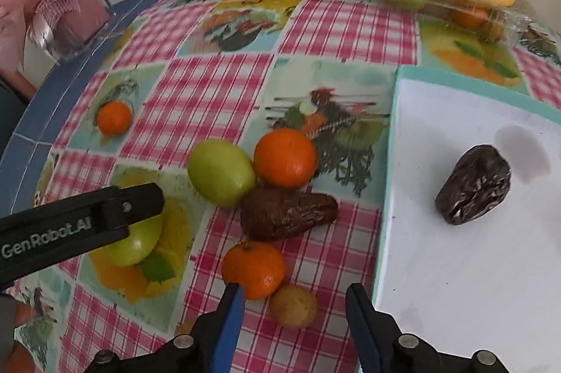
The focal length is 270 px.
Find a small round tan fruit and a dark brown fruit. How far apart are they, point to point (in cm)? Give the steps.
Small round tan fruit: pixel (292, 304), depth ≈ 13.3 cm
Dark brown fruit: pixel (477, 184), depth ≈ 12.4 cm
Offset across the image ≈ 11.9 cm
Depth offset = 13.3 - 12.4 = 0.9 cm
Total distance = √(offset across the image² + depth offset²) = √(11.9² + 0.9²) = 11.9 cm
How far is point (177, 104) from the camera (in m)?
0.214
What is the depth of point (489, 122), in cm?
15.5
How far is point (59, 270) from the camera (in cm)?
19.1
